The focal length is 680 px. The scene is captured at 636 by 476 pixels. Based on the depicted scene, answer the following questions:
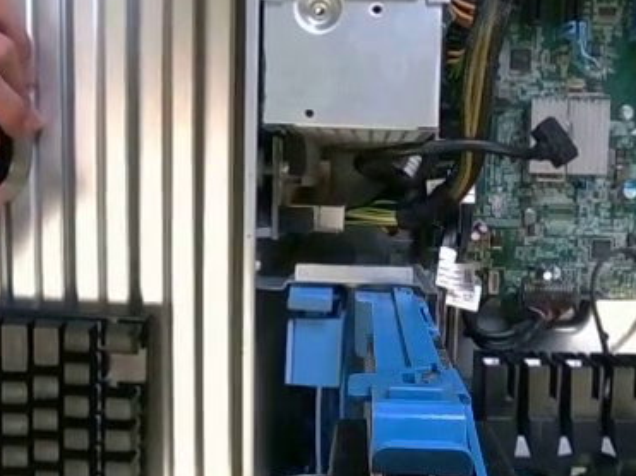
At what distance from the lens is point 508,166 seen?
385mm

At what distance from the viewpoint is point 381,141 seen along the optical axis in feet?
0.98

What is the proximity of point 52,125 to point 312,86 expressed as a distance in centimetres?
24.6

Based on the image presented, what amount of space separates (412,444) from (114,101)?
35.9 cm

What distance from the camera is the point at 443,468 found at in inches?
4.39

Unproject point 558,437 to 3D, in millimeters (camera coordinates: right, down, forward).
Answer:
(116, 96, 315)

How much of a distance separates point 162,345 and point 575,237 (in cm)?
25.9

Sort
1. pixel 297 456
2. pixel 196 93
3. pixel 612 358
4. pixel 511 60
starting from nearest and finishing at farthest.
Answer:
pixel 297 456 → pixel 612 358 → pixel 511 60 → pixel 196 93

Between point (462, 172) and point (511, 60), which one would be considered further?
point (511, 60)

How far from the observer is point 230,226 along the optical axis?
1.367ft

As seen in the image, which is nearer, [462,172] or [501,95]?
[462,172]

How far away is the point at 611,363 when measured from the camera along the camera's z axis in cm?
32.2

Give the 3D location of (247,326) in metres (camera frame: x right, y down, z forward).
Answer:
(-0.025, 0.032, 0.242)

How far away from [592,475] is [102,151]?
33.2 centimetres

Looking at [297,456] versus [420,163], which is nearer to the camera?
[297,456]

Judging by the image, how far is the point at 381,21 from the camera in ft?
0.78

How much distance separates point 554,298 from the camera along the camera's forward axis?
38.7 cm

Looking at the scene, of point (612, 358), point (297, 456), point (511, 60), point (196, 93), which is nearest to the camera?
point (297, 456)

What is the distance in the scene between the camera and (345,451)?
0.13 meters

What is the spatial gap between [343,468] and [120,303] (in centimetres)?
33.1

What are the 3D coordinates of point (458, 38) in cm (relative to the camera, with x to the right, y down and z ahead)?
(7.4, -10.4, 35.0)

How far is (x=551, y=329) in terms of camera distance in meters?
0.39

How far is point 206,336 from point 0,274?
0.14 meters
